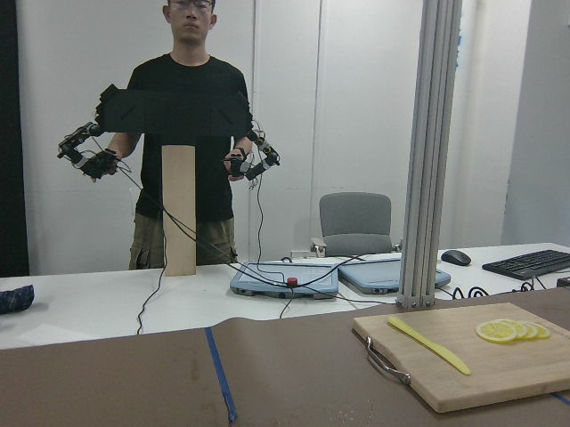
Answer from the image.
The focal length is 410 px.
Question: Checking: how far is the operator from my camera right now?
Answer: approximately 139.9 centimeters

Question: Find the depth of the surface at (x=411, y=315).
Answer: approximately 66.9 centimeters

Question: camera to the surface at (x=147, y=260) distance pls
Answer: approximately 146.5 centimeters

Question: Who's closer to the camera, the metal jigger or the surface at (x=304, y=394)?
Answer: no metal jigger in this image

